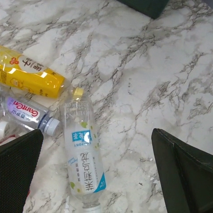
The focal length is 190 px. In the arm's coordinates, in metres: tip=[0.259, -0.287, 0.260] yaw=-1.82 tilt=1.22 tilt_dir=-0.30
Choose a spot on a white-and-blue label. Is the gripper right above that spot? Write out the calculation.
White-and-blue label: at (82, 155)
Spot straight below the gripper: (84, 157)
Offset right in the picture ≈ -0.002 m
Offset up in the picture ≈ 0.003 m
Picture right, in the arm's axes = (cos(yaw), sin(yaw)) = (cos(-1.82), sin(-1.82)) = (-0.247, -0.969)
Picture up, in the arm's axes = (-sin(yaw), cos(yaw)) = (0.969, -0.247)
Move = offset right × picture right + offset up × picture up = -0.002 × (-0.247, -0.969) + 0.003 × (0.969, -0.247) = (0.003, 0.001) m
Target = tip + move = (0.259, -0.287) + (0.003, 0.001) = (0.262, -0.286) m
Length of the move = √(0.003² + 0.001²) = 0.003 m
Lined up (within 0.02 m)? 0.003 < 0.02, so yes
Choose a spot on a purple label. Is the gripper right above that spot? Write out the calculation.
Purple label: at (11, 107)
Spot straight below the gripper: (84, 157)
Offset right in the picture ≈ -0.127 m
Offset up in the picture ≈ 0.083 m
Picture right, in the arm's axes = (cos(yaw), sin(yaw)) = (cos(-1.82), sin(-1.82)) = (-0.247, -0.969)
Picture up, in the arm's axes = (-sin(yaw), cos(yaw)) = (0.969, -0.247)
Move = offset right × picture right + offset up × picture up = -0.127 × (-0.247, -0.969) + 0.083 × (0.969, -0.247) = (0.112, 0.103) m
Target = tip + move = (0.259, -0.287) + (0.112, 0.103) = (0.371, -0.184) m
Length of the move = √(0.112² + 0.103²) = 0.152 m
Lined up (within 0.02 m)? 0.152 ≥ 0.02, so no
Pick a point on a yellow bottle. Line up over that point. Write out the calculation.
Yellow bottle: at (14, 68)
Spot straight below the gripper: (84, 157)
Offset right in the picture ≈ -0.133 m
Offset up in the picture ≈ 0.155 m
Picture right, in the arm's axes = (cos(yaw), sin(yaw)) = (cos(-1.82), sin(-1.82)) = (-0.247, -0.969)
Picture up, in the arm's axes = (-sin(yaw), cos(yaw)) = (0.969, -0.247)
Move = offset right × picture right + offset up × picture up = -0.133 × (-0.247, -0.969) + 0.155 × (0.969, -0.247) = (0.183, 0.091) m
Target = tip + move = (0.259, -0.287) + (0.183, 0.091) = (0.442, -0.196) m
Length of the move = √(0.183² + 0.091²) = 0.204 m
Already lined up (within 0.02 m)? 0.204 ≥ 0.02, so no
